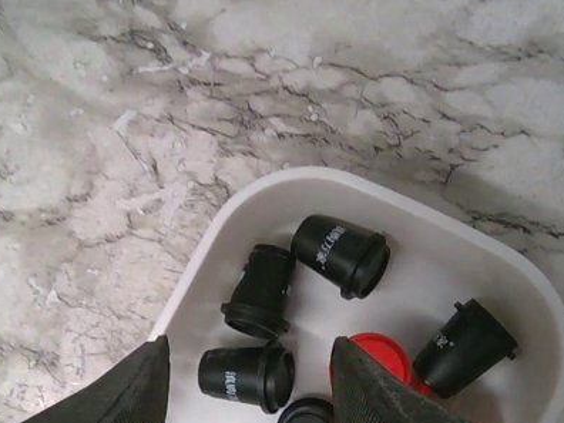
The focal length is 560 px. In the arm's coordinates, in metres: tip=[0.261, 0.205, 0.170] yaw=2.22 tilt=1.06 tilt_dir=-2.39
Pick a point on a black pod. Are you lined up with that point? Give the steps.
Black pod: at (257, 376)
Going straight down, the gripper lands at: (301, 370)
Offset right in the image ≈ -0.018 m
Offset up in the image ≈ -0.004 m
Image right, in the arm's axes = (cos(yaw), sin(yaw)) = (cos(2.22), sin(2.22)) = (-0.605, 0.797)
Image up, in the arm's axes = (-sin(yaw), cos(yaw)) = (-0.797, -0.605)
Move = offset right * image right + offset up * image up = -0.018 * (-0.605, 0.797) + (-0.004) * (-0.797, -0.605) = (0.014, -0.012) m
New position = tip + move = (0.261, 0.205) + (0.014, -0.012) = (0.275, 0.193) m
Distance to move = sqrt(0.014^2 + (-0.012)^2) = 0.018 m
Lined up (within 0.02 m)? 0.018 < 0.02, so yes
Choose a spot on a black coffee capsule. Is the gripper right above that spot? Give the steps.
Black coffee capsule: at (351, 255)
Going straight down, the gripper lands at: (301, 370)
Offset right in the image ≈ 0.028 m
Offset up in the image ≈ 0.054 m
Image right, in the arm's axes = (cos(yaw), sin(yaw)) = (cos(2.22), sin(2.22)) = (-0.605, 0.797)
Image up, in the arm's axes = (-sin(yaw), cos(yaw)) = (-0.797, -0.605)
Move = offset right * image right + offset up * image up = 0.028 * (-0.605, 0.797) + 0.054 * (-0.797, -0.605) = (-0.060, -0.010) m
New position = tip + move = (0.261, 0.205) + (-0.060, -0.010) = (0.201, 0.195) m
Distance to move = sqrt((-0.060)^2 + (-0.010)^2) = 0.061 m
Lined up (within 0.02 m)? 0.061 >= 0.02, so no
